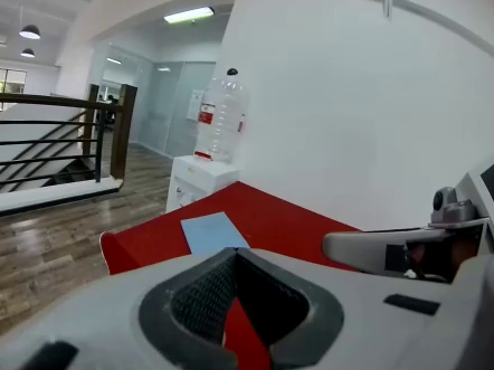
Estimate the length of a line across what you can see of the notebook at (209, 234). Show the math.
Actual size ≈ 15.3 cm
Endpoints: (186, 240), (237, 229)
Size in pixels = √((237 − 186)² + (240 − 229)²) = 52 px
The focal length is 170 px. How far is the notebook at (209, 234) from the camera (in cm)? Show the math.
Distance = focal length × actual size ÷ size in pixels = 170 × 15.3 ÷ 52 = 50.0 cm
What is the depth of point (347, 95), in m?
0.76
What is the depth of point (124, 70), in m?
3.70
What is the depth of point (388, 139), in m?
0.69
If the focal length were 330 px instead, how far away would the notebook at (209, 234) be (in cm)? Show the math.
Distance = focal length × actual size ÷ size in pixels = 330 × 15.3 ÷ 52 = 97.1 cm
